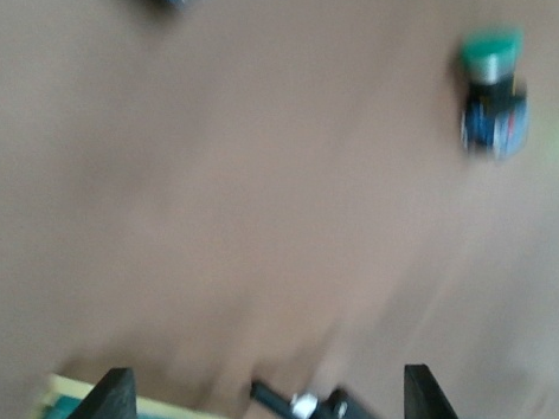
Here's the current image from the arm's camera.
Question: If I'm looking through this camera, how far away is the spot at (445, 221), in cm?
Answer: In camera coordinates, the spot at (445, 221) has a depth of 33.8 cm.

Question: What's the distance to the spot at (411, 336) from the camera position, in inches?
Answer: The spot at (411, 336) is at a depth of 14.1 in.

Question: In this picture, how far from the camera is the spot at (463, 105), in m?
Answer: The spot at (463, 105) sits 0.311 m from the camera.

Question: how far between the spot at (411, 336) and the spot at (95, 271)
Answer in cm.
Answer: Straight-line distance, the spot at (411, 336) to the spot at (95, 271): 24.7 cm.

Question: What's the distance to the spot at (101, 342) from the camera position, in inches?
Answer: The depth of the spot at (101, 342) is 9.3 in.

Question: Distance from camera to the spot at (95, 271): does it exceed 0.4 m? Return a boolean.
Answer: False

